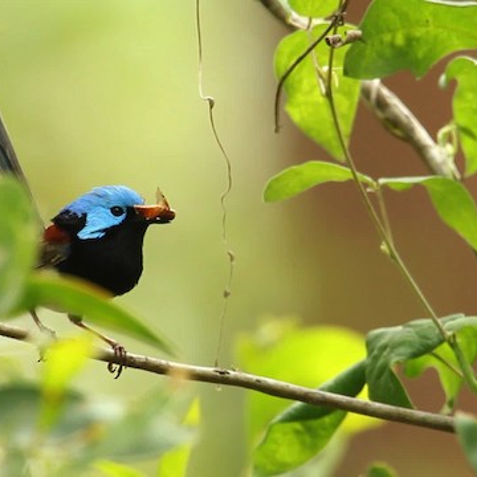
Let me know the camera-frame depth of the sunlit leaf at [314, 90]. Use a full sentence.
The range from the camera to the sunlit leaf at [314, 90] is 0.457m.
